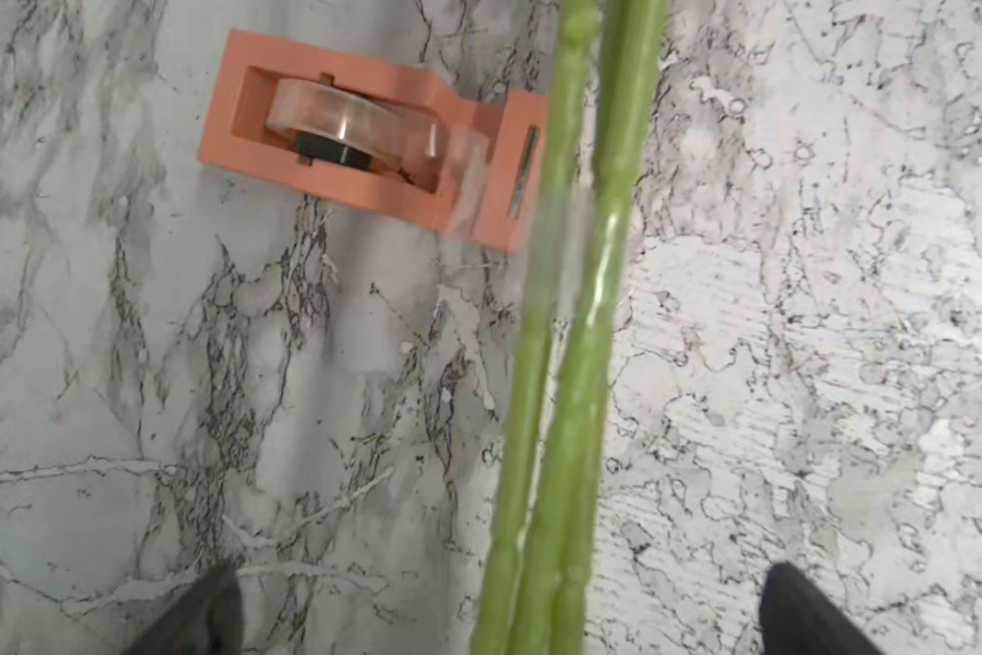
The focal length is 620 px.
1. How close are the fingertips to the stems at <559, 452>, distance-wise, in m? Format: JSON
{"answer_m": 0.033}
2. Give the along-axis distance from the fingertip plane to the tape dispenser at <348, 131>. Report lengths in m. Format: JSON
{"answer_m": 0.116}
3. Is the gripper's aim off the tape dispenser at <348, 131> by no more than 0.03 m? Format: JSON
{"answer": false}
